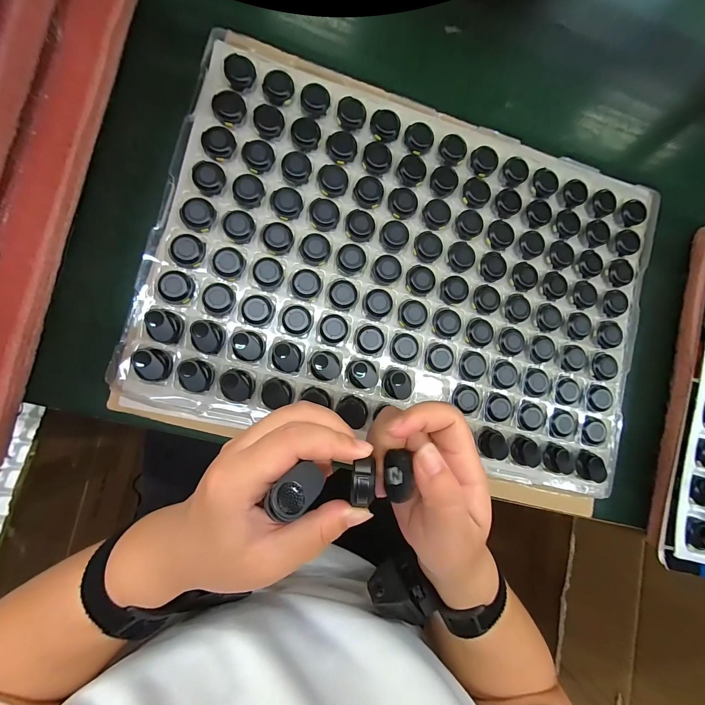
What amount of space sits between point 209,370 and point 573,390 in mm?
375

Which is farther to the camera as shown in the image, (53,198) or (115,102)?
(115,102)

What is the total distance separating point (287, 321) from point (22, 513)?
0.587 metres

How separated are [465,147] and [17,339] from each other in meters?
0.452

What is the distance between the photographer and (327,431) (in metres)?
0.157

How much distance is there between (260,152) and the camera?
0.955 ft

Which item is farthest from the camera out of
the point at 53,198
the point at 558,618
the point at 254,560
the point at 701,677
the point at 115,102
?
the point at 701,677

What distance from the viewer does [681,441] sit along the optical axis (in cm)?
32.7

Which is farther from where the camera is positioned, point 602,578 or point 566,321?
point 602,578

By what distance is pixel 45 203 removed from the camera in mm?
248

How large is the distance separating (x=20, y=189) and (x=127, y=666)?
33.0 cm

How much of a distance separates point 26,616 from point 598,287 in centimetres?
57.0

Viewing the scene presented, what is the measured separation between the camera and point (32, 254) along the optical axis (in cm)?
25.1

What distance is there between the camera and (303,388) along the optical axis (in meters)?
0.290

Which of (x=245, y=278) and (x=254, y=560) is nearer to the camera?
(x=254, y=560)

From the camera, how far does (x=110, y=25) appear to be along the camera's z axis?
265 millimetres

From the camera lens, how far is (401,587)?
23.6 cm

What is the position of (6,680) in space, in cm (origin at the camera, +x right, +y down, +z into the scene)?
(-20.3, 19.3, 17.9)

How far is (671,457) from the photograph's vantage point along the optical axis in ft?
1.091

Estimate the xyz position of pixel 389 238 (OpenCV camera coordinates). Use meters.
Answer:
(0.037, -0.115, 0.307)

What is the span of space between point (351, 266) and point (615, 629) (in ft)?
3.210

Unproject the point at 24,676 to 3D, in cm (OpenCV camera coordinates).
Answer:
(-19.4, 19.1, 18.0)

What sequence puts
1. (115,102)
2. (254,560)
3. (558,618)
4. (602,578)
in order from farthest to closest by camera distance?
(602,578) > (558,618) > (115,102) > (254,560)
